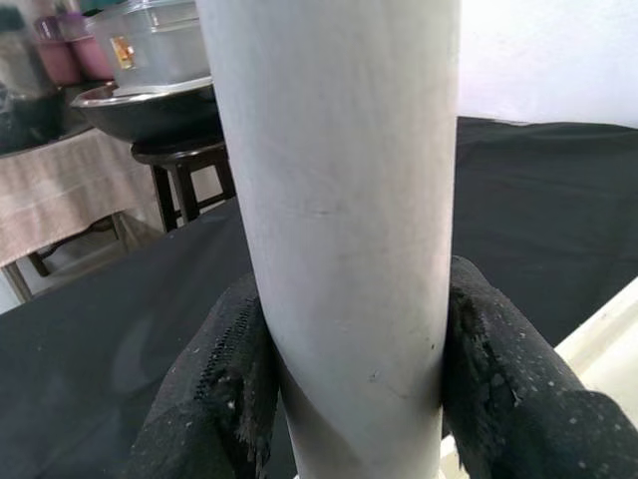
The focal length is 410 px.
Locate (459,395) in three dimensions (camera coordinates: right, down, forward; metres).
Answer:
(0.025, 0.029, 0.071)

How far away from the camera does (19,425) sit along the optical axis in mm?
313

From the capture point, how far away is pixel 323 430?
0.246ft

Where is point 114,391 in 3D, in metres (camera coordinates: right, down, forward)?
(-0.168, 0.128, 0.329)

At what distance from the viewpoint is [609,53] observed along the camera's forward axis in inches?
22.22

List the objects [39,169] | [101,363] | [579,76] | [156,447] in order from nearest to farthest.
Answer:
[156,447], [101,363], [579,76], [39,169]

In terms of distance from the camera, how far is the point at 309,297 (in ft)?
0.201

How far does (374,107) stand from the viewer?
51 mm

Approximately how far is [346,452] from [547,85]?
0.729 m

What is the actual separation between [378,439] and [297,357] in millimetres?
22

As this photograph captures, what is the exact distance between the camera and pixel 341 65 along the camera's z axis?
50 mm

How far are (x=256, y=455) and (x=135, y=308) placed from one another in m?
0.393

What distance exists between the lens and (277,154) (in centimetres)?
5.5

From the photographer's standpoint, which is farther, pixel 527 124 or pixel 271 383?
pixel 527 124

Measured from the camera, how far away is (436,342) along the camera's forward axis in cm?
7.0

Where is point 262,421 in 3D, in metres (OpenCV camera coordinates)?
(-0.010, 0.032, 0.068)

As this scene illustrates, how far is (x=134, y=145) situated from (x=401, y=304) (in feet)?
2.975

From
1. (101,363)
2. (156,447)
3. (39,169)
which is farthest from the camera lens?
(39,169)

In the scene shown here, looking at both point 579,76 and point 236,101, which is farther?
point 579,76

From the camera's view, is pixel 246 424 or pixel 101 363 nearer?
pixel 246 424

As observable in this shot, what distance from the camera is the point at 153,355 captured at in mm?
355

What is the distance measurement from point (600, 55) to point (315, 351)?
0.705 meters
